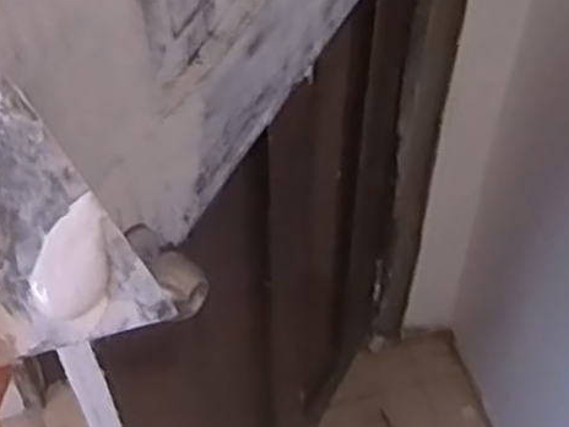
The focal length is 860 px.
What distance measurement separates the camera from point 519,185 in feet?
4.898

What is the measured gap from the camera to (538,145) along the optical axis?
4.650 feet

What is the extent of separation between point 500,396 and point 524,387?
4.14 inches

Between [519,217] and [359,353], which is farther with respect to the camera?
[359,353]

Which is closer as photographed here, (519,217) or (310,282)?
(310,282)

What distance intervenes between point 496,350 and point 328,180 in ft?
2.212

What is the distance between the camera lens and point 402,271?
5.927ft

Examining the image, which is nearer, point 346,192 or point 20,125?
point 20,125

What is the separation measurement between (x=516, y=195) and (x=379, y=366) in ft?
1.930

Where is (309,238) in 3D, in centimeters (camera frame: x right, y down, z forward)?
(3.5, 3.7, 126.0)

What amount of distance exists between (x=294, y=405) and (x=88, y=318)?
118.6 cm

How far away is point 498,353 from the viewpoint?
5.595ft

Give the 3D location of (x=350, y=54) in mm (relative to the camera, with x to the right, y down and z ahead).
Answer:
(80, -196, 1085)

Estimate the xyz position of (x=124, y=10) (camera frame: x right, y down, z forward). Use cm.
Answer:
(-10.0, -12.7, 53.4)

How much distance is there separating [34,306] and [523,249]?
1228 mm

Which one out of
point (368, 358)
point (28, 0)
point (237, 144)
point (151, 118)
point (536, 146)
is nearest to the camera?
point (28, 0)

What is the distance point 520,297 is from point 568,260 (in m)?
0.151

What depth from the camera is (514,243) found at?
1.559 m

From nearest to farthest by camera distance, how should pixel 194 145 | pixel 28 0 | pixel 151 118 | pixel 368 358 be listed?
pixel 28 0 → pixel 151 118 → pixel 194 145 → pixel 368 358

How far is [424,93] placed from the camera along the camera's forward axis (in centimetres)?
138.9

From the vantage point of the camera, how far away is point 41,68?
466 millimetres

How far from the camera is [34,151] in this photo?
0.446m

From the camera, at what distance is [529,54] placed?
1.351m
